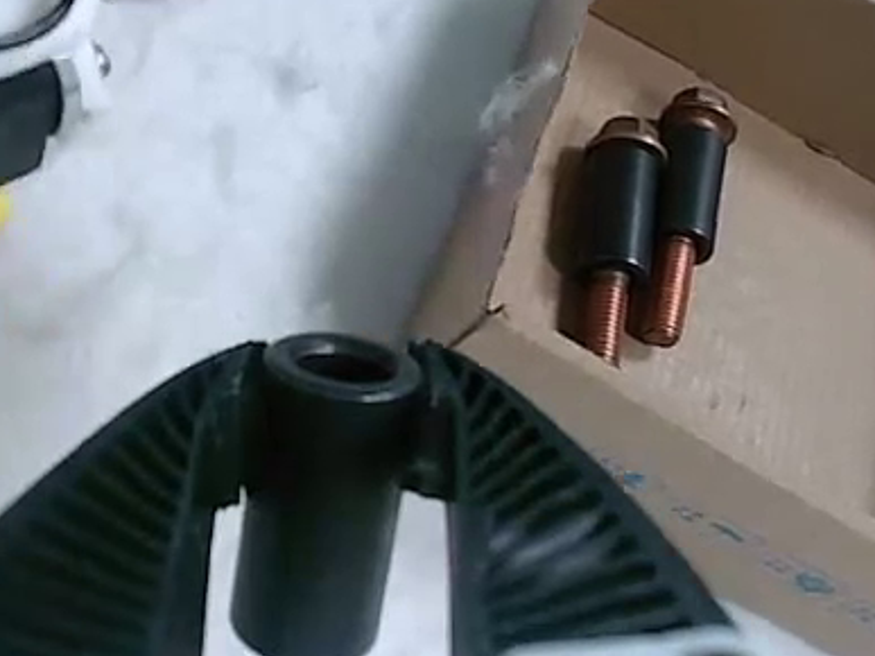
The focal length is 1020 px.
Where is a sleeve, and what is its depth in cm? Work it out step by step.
Pixel: (317, 528)
Edges: (247, 484), (397, 519)
Size in pixels = sqrt((397 - 247)^2 + (519 - 484)^2) = 154 px
Actual size: about 1.9 cm
Distance = focal length * actual size / size in pixels = 1020 * 1.9 / 154 = 12.6 cm
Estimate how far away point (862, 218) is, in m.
0.301
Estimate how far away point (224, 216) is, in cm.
22.7
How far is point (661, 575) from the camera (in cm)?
9.0
